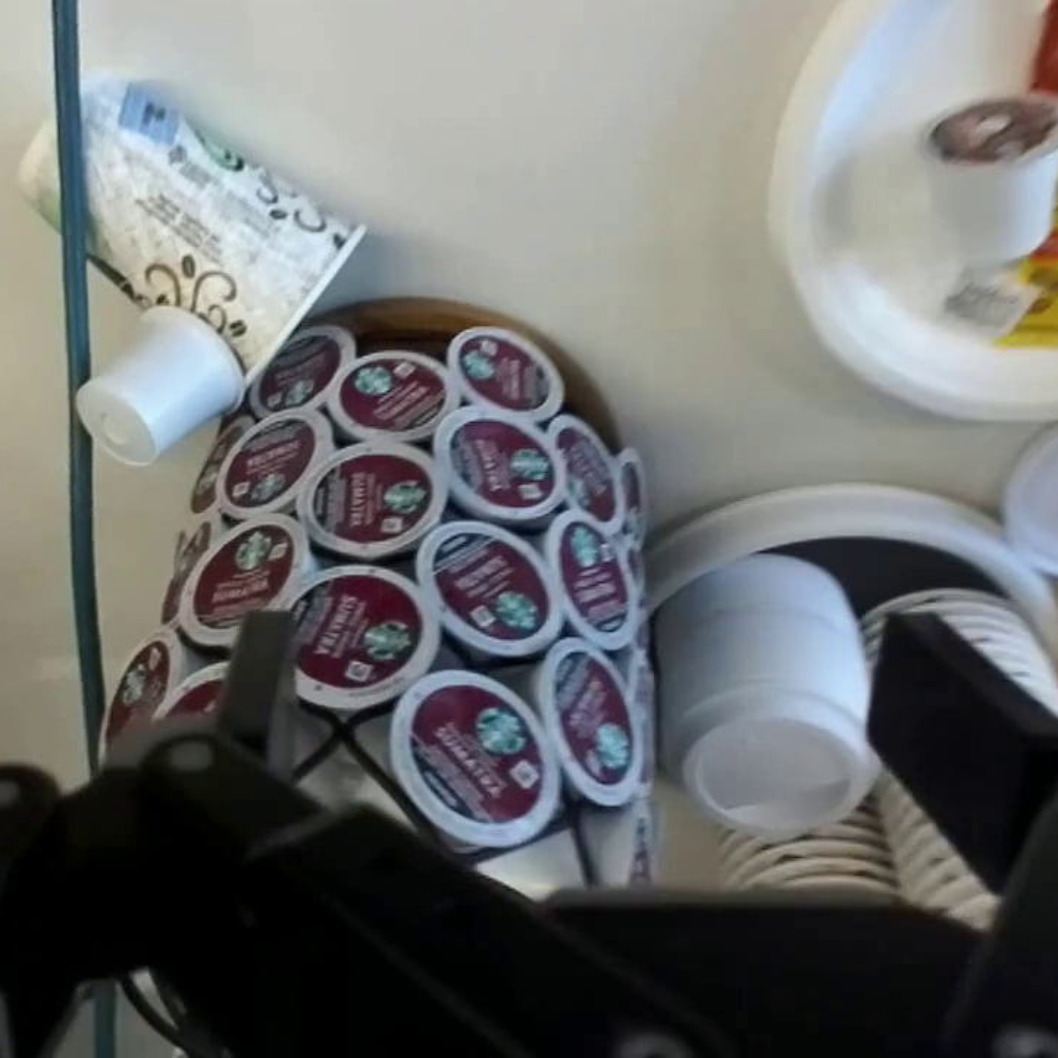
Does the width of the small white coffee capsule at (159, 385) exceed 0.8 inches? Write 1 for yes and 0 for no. 1
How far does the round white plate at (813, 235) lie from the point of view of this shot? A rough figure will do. Around 17 inches
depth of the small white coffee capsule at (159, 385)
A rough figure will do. Around 15 inches
